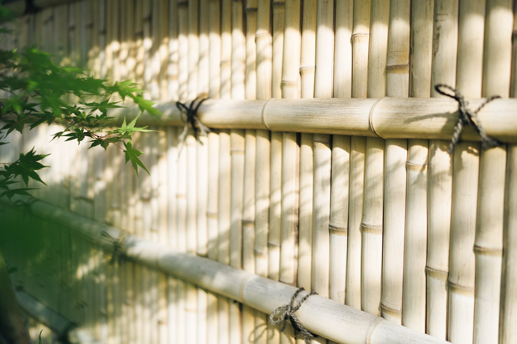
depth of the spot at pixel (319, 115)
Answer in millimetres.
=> 974mm.
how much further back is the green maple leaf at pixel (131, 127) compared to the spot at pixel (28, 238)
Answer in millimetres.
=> 160mm.
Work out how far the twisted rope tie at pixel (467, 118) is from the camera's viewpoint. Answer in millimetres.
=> 810mm.
